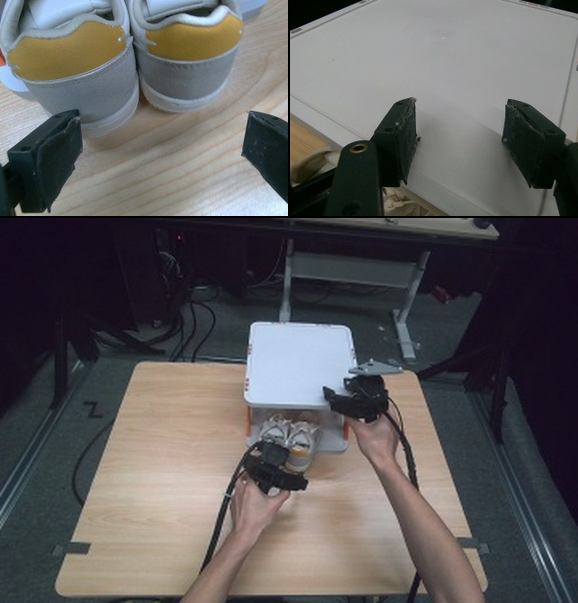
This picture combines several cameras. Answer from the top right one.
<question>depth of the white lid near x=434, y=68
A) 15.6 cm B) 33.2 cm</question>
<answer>A</answer>
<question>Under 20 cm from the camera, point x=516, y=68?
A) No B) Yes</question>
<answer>B</answer>
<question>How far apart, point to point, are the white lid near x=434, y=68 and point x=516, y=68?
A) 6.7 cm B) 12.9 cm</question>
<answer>A</answer>
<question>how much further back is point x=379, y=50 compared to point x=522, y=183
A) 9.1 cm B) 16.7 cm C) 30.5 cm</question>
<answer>A</answer>
